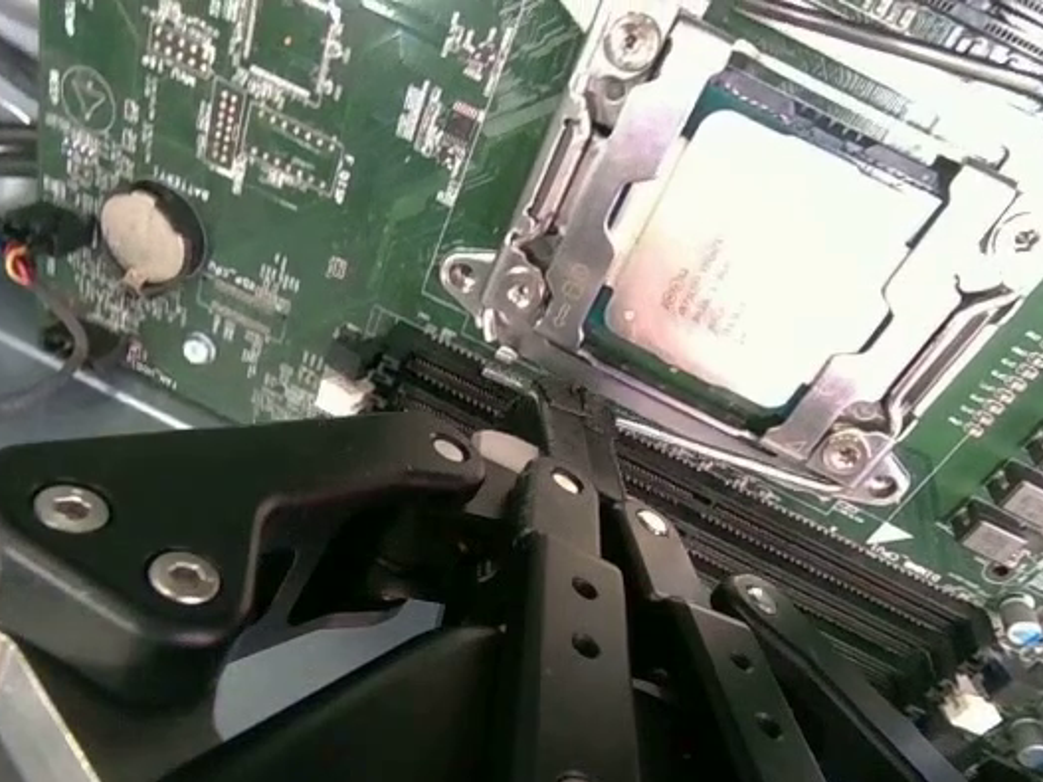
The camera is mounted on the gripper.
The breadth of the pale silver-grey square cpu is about 4 cm.
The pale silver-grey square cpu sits 13 cm from the camera.
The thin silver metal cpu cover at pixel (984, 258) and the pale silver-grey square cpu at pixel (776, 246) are 3 cm apart.
